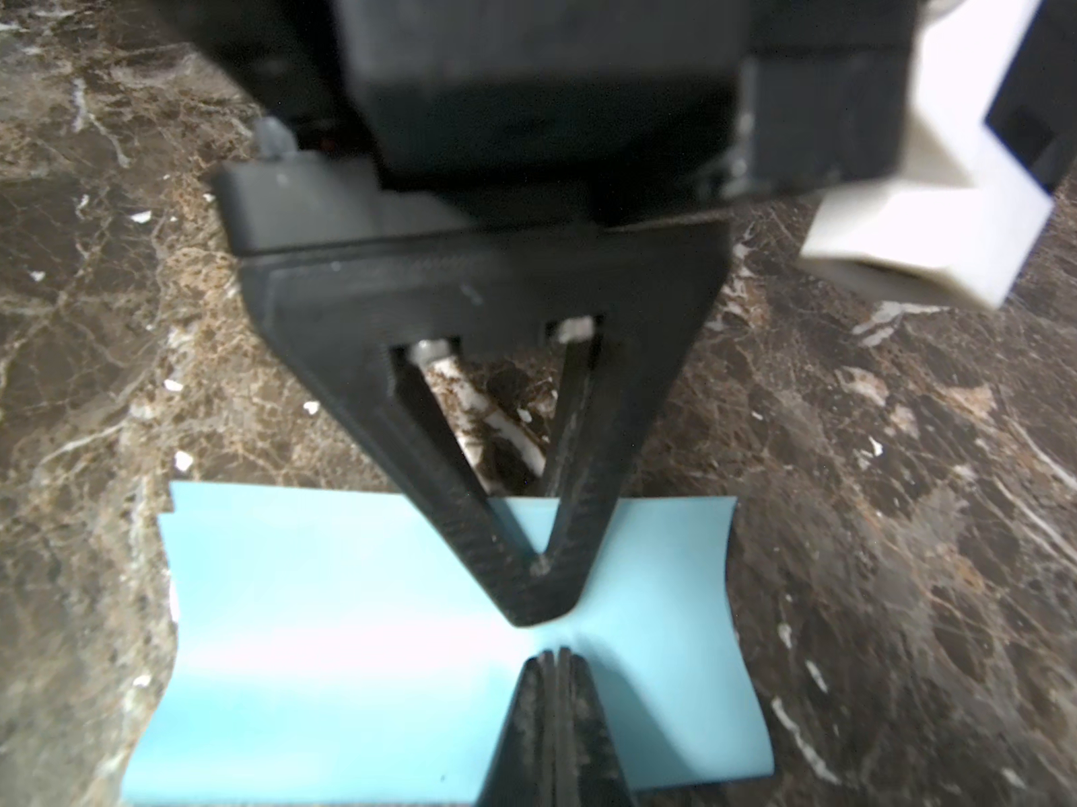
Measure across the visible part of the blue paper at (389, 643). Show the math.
Actual size ≈ 12.7 cm
Opposite edges: (179, 643), (736, 643)
Size in the image = 736 - 179 = 557 px
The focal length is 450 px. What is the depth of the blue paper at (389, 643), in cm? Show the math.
Depth = focal length × actual size / size in the image = 450 × 12.7 / 557 = 10.3 cm
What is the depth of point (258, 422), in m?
0.129
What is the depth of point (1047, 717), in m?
0.104
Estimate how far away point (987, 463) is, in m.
0.137
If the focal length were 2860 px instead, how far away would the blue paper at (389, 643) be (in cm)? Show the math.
Depth = focal length × actual size / size in the image = 2860 × 12.7 / 557 = 65.2 cm
